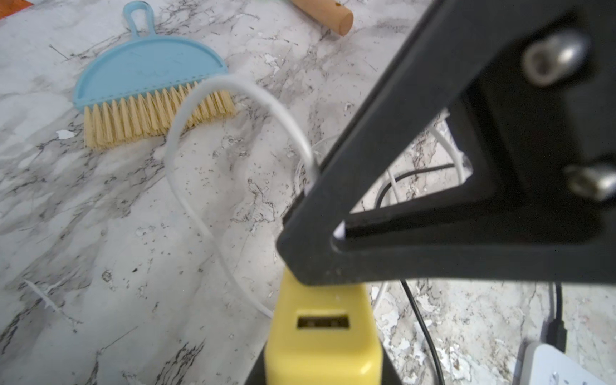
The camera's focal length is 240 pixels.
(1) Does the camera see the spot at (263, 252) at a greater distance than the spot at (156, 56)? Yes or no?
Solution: no
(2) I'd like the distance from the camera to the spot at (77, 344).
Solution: 14.6 centimetres
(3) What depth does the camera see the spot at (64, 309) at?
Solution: 15.2 centimetres
